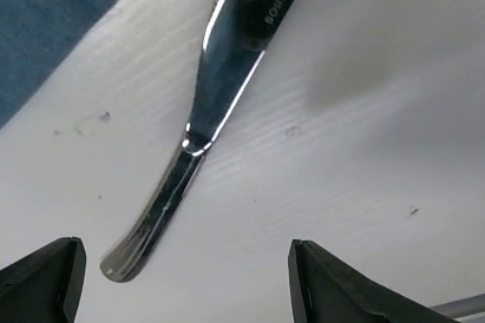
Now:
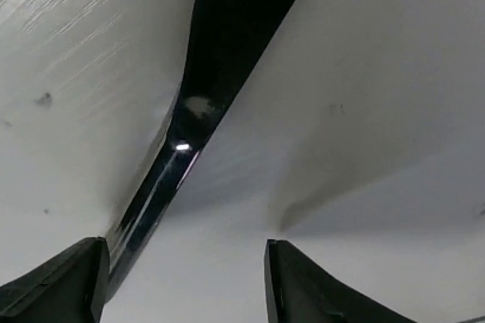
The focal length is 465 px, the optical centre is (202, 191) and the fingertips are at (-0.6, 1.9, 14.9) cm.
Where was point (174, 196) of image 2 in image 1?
[187, 189]
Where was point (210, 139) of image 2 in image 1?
[214, 147]
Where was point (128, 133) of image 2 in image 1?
[162, 140]
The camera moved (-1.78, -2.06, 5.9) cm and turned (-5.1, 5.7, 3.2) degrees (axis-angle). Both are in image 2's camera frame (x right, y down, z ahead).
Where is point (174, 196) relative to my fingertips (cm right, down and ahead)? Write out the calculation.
Same point in image 1: (187, 189)
Lens distortion: small
Without the rotation = (187, 189) rotated by (5.1, -5.7, -3.2) degrees = (139, 149)
Parallax in y = 149 - 196 = -47 px
Pixels from centre = 149 - 191 = -42 px
Depth = (focal length * move down - pixels from centre * move ahead) / parallax = (465 * (-2.06) - (-42) * 5.9) / (-47) = (-957.9 - (-247.8)) / (-47) = -710.1 / (-47) = 15.1 cm
Right of the camera = (x - centre x) * depth / focal length = (174 - 202) * 15.1 / 465 = -0.9 cm
Down from the camera = (y - centre y) * depth / focal length = (196 - 191) * 15.1 / 465 = 0.2 cm
From the fingertips = (right, down, depth) - fingertips = (-0.9, 0.2, 15.1) - (-0.6, 1.9, 14.9) = (-0.3, -1.7, 0.2) cm
Between the fingers? maybe
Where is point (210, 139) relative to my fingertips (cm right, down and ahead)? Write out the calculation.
Same point in image 1: (214, 147)
Lens distortion: small
Without the rotation = (214, 147) rotated by (5.1, -5.7, -3.2) degrees = (164, 105)
Parallax in x = 164 - 210 = -46 px
Pixels from centre = 164 - 202 = -38 px
Depth = (focal length * move right - pixels from centre * move ahead) / parallax = (465 * (-1.78) - (-38) * 5.9) / (-46) = (-827.7 - (-224.2)) / (-46) = -603.5 / (-46) = 13.1 cm
Right of the camera = (x - centre x) * depth / focal length = (210 - 202) * 13.1 / 465 = 0.2 cm
Down from the camera = (y - centre y) * depth / focal length = (139 - 191) * 13.1 / 465 = -1.5 cm
From the fingertips = (right, down, depth) - fingertips = (0.2, -1.5, 13.1) - (-0.6, 1.9, 14.9) = (0.8, -3.4, -1.8) cm
Between the fingers? no
